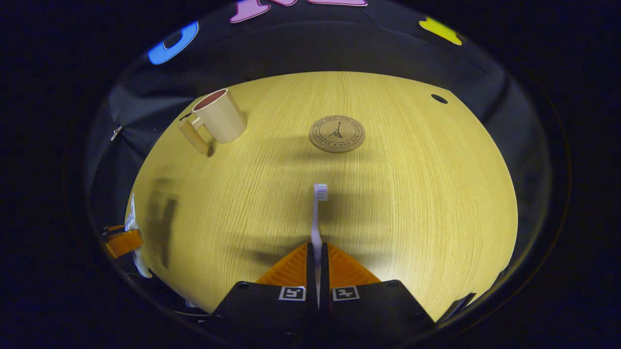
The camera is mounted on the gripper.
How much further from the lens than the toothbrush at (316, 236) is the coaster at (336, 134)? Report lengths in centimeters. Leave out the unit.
10.4
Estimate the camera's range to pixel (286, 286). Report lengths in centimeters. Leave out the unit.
6.5
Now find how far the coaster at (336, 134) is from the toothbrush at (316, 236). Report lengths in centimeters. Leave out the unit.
18.8
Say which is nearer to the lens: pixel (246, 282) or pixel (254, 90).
pixel (246, 282)
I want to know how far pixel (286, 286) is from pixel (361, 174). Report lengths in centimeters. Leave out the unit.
18.2
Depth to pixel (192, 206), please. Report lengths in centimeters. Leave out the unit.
21.8
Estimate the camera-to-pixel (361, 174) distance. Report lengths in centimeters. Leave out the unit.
20.9
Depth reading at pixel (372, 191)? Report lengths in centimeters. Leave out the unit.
19.4
